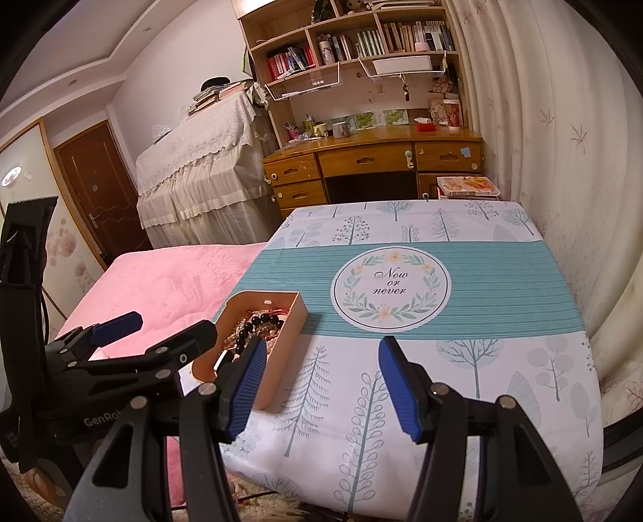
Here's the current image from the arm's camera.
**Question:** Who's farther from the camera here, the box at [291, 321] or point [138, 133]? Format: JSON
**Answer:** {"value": "point [138, 133]"}

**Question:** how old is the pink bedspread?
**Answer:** Can't tell its age from the photo.

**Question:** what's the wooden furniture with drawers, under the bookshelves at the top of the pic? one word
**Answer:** Desk

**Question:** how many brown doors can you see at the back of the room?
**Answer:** There is one brown door.

